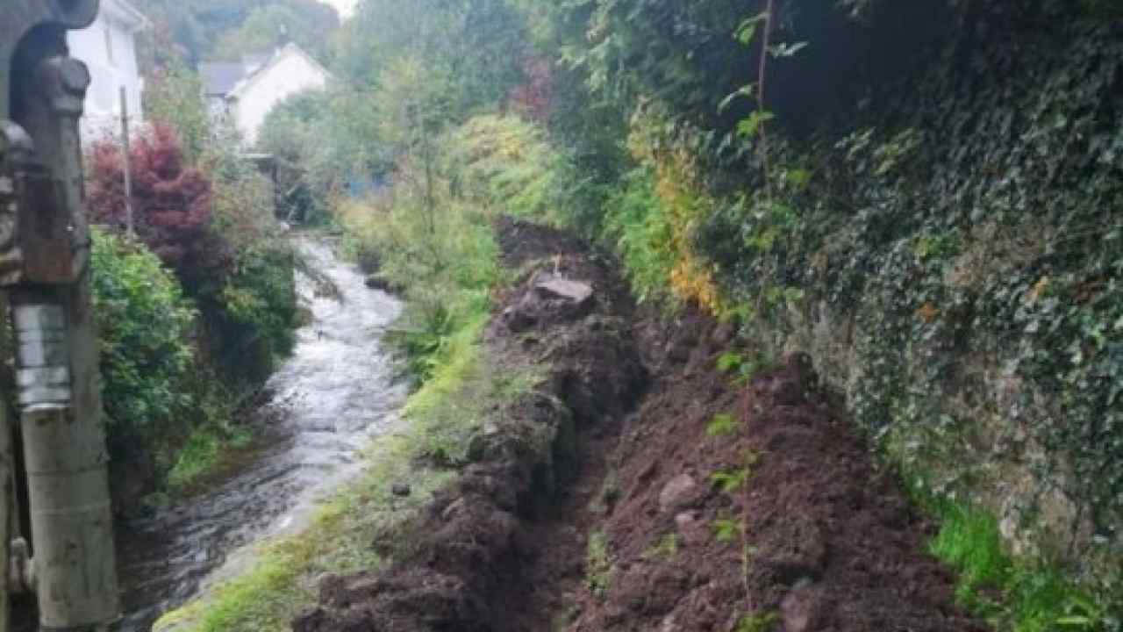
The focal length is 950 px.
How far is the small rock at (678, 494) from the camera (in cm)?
632.0
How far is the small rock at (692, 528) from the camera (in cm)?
566.0
